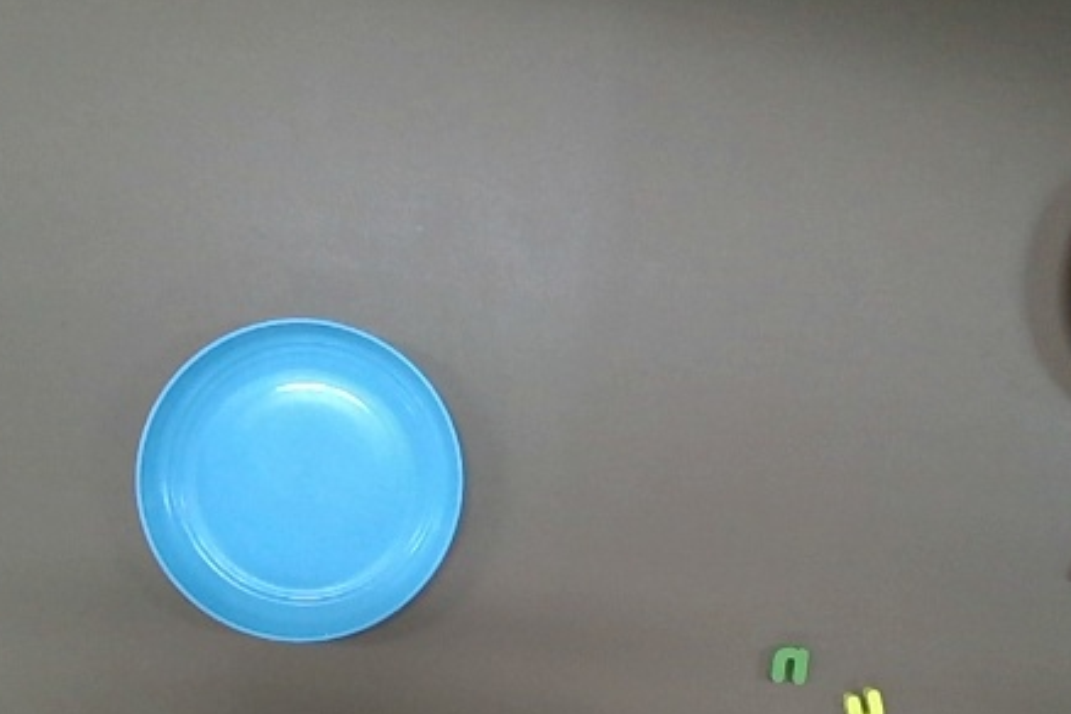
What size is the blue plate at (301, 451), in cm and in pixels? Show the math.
True size: about 19.9 cm
Opposite edges: (299, 319), (299, 641)
Apparent size = 641 - 319 = 322 px
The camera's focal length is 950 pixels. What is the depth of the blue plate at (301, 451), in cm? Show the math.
Depth = focal length * true size / apparent size = 950 * 19.9 / 322 = 58.7 cm
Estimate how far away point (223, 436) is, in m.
0.59
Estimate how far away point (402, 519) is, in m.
0.60
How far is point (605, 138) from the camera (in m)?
0.60
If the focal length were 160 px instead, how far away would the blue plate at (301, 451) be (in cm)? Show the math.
Depth = focal length * true size / apparent size = 160 * 19.9 / 322 = 9.9 cm
